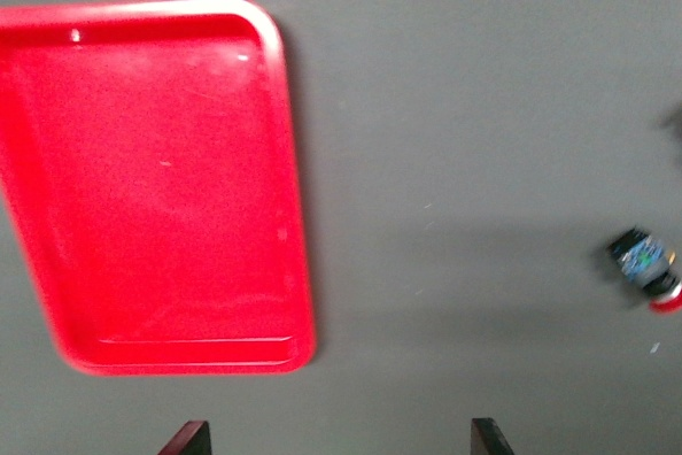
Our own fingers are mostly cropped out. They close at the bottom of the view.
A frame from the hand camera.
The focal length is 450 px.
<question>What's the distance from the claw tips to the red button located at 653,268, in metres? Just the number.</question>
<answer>0.366</answer>
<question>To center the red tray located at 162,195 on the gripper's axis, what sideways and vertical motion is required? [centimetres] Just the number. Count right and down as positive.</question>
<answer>(-18.7, -12.0)</answer>
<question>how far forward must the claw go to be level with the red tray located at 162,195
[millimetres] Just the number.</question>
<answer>265</answer>
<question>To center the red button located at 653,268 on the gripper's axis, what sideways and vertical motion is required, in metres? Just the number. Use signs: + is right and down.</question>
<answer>(0.268, -0.052)</answer>
